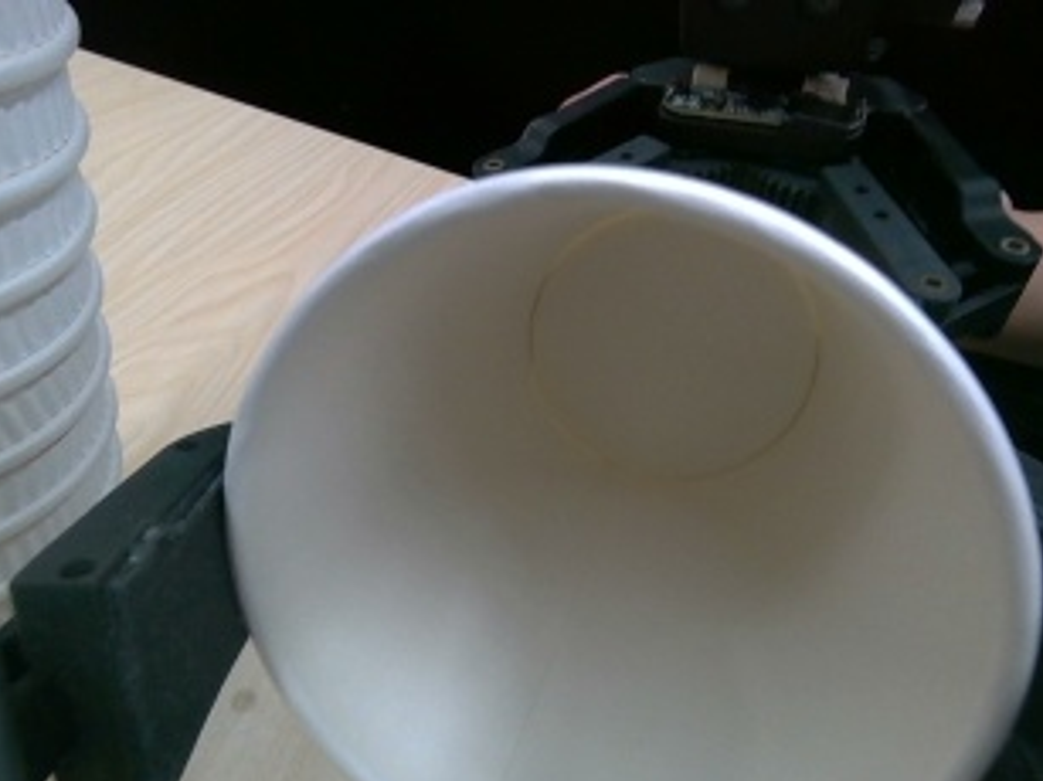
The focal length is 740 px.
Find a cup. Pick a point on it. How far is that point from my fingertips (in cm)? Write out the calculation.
Where the fingertips would meet: at (566, 456), depth ≈ 11.4 cm
Cup: at (633, 507), depth ≈ 11.7 cm
Ahead = object depth - fingertip depth = 11.7 - 11.4 = 0.3 cm
Right of the fingertips ≈ 1.1 cm
Down from the fingertips ≈ 0.8 cm
Total distance = √(ahead² + right² + down²) = √(0.3² + 1.1² + 0.8²) = 1.4 cm
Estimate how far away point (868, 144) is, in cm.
17.4
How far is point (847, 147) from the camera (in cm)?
16.8
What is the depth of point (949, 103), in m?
0.419
